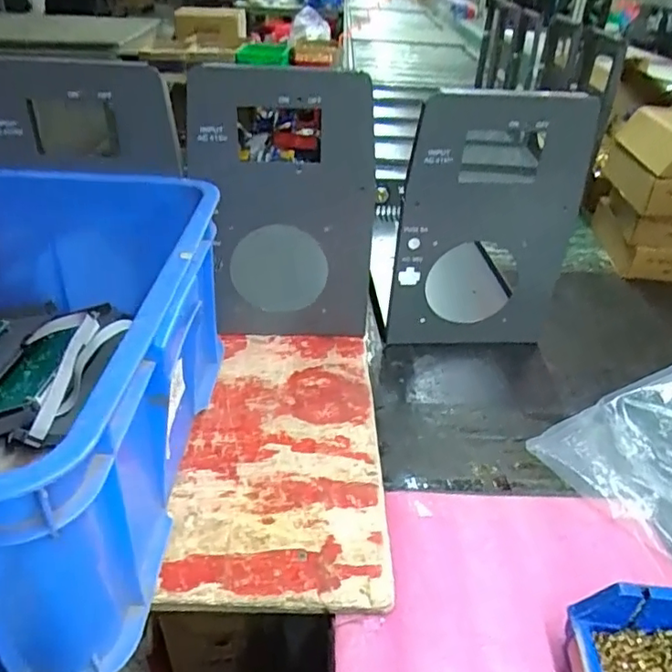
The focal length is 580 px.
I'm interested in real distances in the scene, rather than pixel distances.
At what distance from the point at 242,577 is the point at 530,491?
0.277 metres

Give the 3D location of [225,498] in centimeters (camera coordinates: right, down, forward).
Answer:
(-9.7, 14.2, 50.8)

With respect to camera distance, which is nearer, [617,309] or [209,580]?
[209,580]

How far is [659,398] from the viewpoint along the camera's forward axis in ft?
2.081

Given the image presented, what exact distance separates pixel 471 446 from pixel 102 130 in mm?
526

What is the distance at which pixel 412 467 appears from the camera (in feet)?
1.871

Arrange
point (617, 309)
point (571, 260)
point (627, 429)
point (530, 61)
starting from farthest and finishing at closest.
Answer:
point (530, 61)
point (571, 260)
point (617, 309)
point (627, 429)

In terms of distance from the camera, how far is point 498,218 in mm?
659

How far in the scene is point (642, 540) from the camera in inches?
19.46

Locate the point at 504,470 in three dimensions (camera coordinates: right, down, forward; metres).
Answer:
(0.166, 0.133, 0.569)

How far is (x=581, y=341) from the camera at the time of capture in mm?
753

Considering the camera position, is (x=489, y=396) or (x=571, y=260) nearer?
(x=489, y=396)

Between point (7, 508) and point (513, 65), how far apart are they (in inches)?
72.27

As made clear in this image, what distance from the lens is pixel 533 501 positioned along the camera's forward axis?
1.742 feet

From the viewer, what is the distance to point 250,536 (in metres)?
0.478

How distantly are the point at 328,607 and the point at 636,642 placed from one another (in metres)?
0.213

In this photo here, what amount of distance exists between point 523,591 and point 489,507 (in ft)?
0.281

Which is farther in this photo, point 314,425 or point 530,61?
point 530,61

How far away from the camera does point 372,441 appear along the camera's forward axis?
1.900 ft

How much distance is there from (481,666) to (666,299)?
713 mm

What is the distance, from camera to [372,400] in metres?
0.634

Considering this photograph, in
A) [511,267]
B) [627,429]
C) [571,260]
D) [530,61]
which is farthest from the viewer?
[530,61]

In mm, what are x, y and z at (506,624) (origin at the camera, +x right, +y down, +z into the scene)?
(127, 214, 430)
